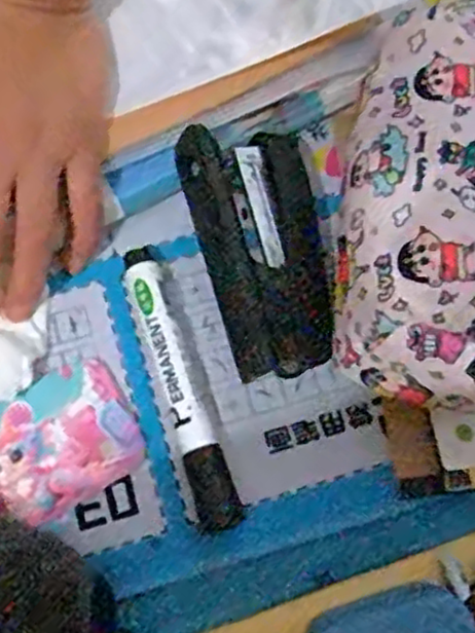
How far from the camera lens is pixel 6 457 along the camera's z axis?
323mm

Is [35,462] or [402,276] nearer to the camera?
[402,276]

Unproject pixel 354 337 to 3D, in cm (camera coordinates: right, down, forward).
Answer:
(4.6, 0.8, 29.1)

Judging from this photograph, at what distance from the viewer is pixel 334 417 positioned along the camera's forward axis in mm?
333

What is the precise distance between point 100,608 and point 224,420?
0.305 ft

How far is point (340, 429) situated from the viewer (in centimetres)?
33.2

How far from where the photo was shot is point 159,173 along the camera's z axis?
1.149 feet

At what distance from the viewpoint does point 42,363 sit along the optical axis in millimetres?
339

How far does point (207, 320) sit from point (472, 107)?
0.15 meters

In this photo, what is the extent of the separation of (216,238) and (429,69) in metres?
0.11

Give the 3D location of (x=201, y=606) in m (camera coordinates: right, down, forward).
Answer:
(-0.016, 0.123, 0.316)

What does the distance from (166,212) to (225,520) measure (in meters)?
0.15

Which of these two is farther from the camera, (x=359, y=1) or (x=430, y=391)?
(x=359, y=1)

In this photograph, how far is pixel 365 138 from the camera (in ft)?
1.00

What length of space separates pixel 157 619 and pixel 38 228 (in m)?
0.18

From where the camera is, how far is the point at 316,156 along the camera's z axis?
0.37 meters

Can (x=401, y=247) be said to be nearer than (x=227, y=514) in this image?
Yes

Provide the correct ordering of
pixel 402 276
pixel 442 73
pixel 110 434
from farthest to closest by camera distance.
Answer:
1. pixel 110 434
2. pixel 442 73
3. pixel 402 276

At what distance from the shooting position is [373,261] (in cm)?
28.1

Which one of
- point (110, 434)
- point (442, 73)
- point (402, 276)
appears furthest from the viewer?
point (110, 434)

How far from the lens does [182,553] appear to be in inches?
12.57

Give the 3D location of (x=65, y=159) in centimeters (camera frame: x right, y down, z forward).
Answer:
(-7.8, -7.1, 33.1)

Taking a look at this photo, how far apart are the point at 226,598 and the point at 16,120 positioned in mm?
227
